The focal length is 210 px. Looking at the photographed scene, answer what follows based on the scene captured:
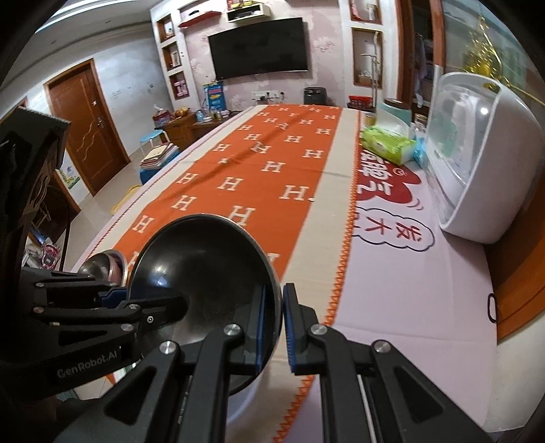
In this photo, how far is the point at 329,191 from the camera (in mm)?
391

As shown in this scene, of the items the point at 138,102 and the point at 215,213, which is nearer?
the point at 215,213

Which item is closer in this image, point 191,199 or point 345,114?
point 191,199

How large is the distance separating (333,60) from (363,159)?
5.836ft

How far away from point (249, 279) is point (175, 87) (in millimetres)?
3034

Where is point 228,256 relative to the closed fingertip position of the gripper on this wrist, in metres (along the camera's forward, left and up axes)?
(0.003, 0.030, 0.023)

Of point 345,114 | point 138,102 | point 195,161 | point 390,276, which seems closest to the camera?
point 390,276

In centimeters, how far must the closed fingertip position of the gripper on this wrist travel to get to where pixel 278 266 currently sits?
16.3

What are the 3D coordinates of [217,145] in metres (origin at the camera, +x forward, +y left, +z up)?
(0.609, 0.179, 0.286)

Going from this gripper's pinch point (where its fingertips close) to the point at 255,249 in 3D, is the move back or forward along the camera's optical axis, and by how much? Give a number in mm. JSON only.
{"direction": "back", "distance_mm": 22}

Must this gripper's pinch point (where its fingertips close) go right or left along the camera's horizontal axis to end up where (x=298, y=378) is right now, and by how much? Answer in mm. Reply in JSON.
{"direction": "right", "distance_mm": 27}

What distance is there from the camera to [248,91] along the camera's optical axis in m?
1.958

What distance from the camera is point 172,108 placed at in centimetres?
253.3

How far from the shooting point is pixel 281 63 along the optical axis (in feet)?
5.130

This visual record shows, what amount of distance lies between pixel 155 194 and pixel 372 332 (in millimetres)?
543

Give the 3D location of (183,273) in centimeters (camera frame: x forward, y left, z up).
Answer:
(13.8, 6.5, -2.7)

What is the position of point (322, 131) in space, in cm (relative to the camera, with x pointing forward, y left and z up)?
(59.5, -15.7, 32.9)

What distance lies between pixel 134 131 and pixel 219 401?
3957 mm

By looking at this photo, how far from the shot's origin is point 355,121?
2.166 feet

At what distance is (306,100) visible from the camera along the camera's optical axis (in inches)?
64.98

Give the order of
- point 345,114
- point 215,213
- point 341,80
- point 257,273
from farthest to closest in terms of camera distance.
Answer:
point 341,80 → point 345,114 → point 215,213 → point 257,273

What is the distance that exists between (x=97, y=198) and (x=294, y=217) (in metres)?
3.149

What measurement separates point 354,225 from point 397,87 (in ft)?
4.865

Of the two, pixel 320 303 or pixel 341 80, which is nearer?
pixel 320 303

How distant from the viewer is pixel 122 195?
2.026 meters

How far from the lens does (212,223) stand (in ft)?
0.399

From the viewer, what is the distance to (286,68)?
1596mm
